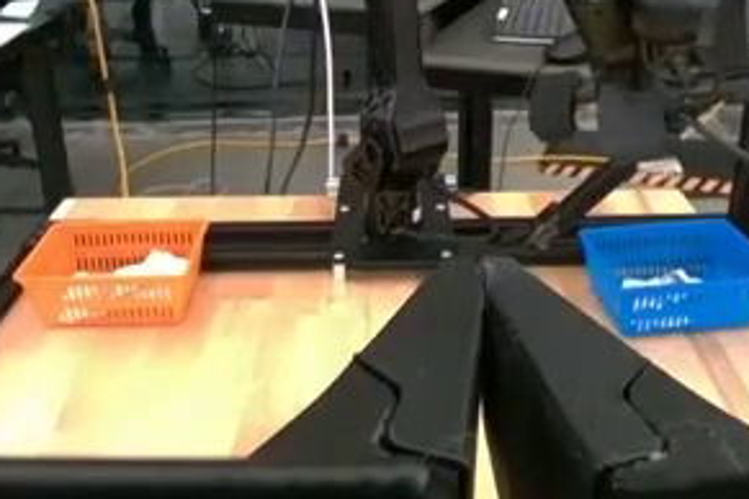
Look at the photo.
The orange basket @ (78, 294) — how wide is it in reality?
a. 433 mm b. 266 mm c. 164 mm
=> c. 164 mm
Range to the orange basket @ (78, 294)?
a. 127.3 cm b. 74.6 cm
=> b. 74.6 cm
